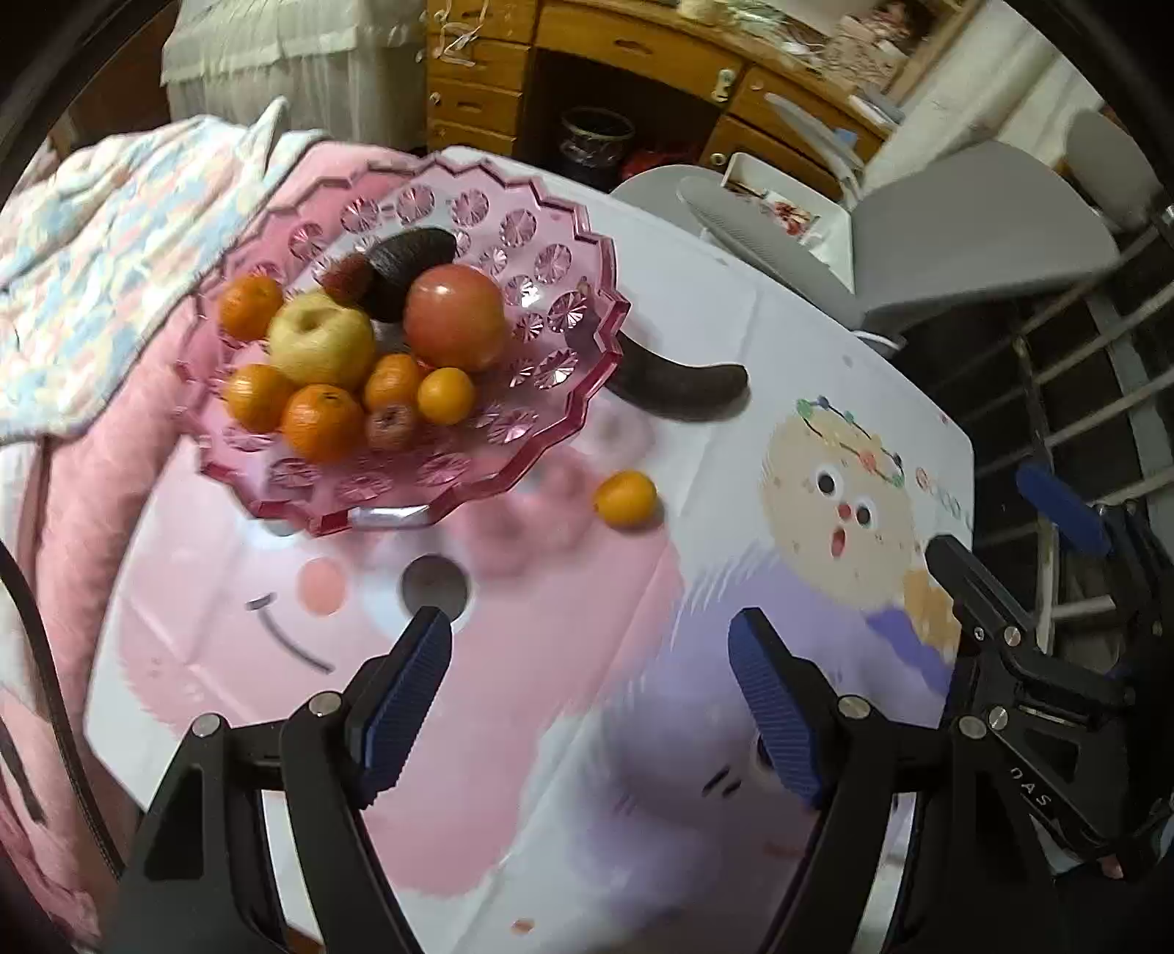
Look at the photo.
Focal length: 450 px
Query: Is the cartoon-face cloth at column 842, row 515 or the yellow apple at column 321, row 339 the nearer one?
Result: The yellow apple
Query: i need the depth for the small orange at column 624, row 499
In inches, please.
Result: Roughly 10.0 in
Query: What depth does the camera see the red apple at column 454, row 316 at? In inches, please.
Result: Roughly 8.9 in
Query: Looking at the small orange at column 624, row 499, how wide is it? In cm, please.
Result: Roughly 3.6 cm
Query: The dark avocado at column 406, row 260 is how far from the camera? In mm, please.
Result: Roughly 239 mm
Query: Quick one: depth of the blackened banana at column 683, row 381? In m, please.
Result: Roughly 0.284 m
